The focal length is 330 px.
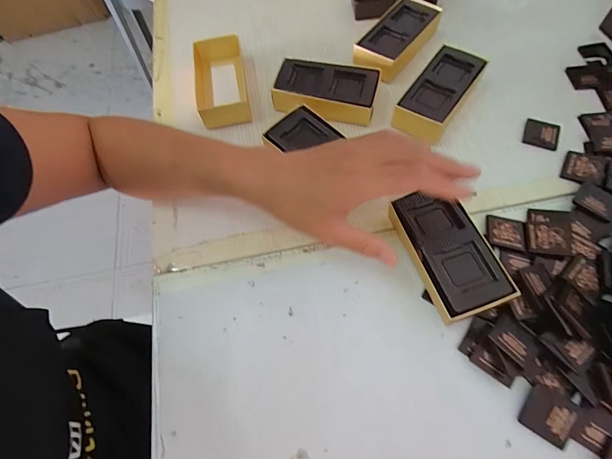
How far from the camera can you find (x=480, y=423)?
0.248 metres

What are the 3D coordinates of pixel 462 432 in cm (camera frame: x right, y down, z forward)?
(11.6, 15.1, 24.5)

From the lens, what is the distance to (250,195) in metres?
0.264

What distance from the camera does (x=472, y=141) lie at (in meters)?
0.359

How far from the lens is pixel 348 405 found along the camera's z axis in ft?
0.853

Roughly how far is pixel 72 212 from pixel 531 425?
122.8cm

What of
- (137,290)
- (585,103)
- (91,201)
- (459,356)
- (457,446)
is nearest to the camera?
(457,446)

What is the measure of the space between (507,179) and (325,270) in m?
0.211

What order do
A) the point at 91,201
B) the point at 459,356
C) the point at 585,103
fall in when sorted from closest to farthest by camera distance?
the point at 459,356 < the point at 585,103 < the point at 91,201

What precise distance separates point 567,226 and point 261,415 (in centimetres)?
31.4

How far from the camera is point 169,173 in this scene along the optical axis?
286 millimetres

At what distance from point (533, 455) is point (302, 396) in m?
0.173

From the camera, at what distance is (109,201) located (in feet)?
3.469

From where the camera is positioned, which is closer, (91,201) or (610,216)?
(610,216)

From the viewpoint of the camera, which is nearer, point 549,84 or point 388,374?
point 388,374

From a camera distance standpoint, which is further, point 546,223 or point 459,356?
point 546,223

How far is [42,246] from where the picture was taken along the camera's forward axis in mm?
1050

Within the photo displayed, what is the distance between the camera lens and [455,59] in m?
0.376

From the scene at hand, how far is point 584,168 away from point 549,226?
0.279ft

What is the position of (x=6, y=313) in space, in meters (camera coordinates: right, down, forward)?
(-0.220, 0.062, 0.243)

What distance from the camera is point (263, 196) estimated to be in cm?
25.8

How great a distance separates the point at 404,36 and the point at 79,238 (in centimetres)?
112.5

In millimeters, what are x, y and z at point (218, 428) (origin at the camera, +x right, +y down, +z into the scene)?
(-69, 155, 258)
